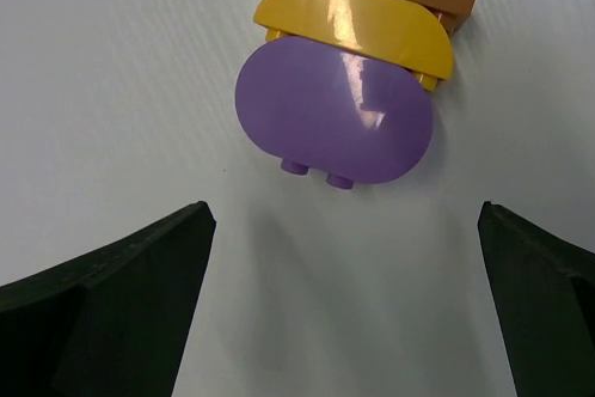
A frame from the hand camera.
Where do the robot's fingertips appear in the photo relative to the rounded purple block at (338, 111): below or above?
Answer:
Below.
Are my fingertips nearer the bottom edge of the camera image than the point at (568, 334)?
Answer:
No.
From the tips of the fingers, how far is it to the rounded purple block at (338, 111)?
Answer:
34 mm.
